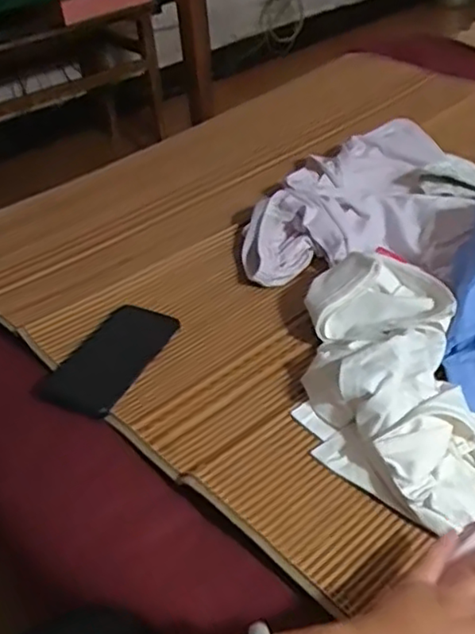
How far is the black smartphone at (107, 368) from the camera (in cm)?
68.8
